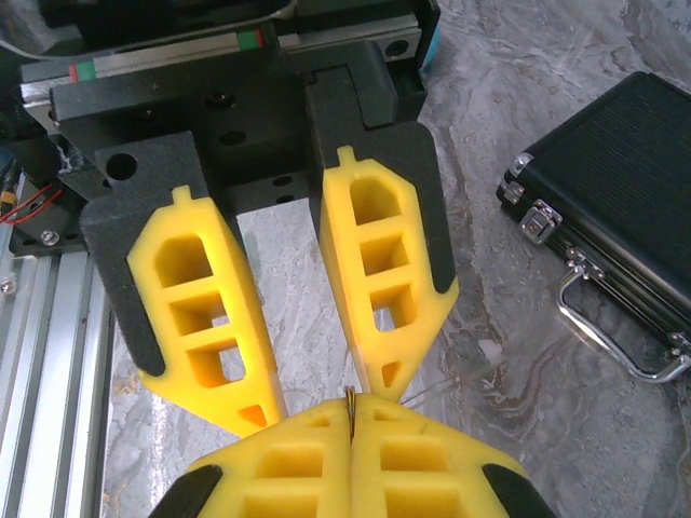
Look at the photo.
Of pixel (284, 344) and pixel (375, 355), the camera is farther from pixel (284, 344).
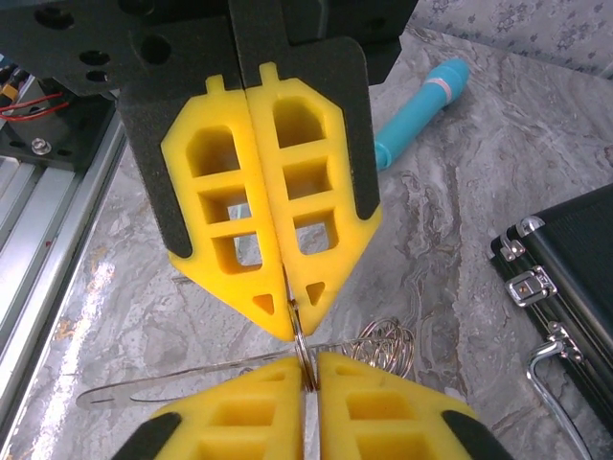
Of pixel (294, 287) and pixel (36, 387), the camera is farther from pixel (36, 387).
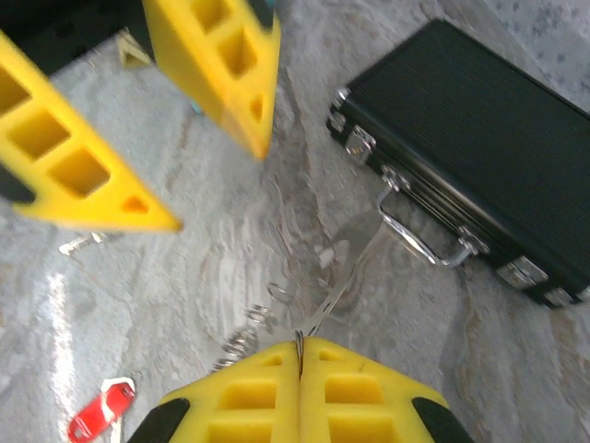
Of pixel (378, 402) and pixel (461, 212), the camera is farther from pixel (461, 212).
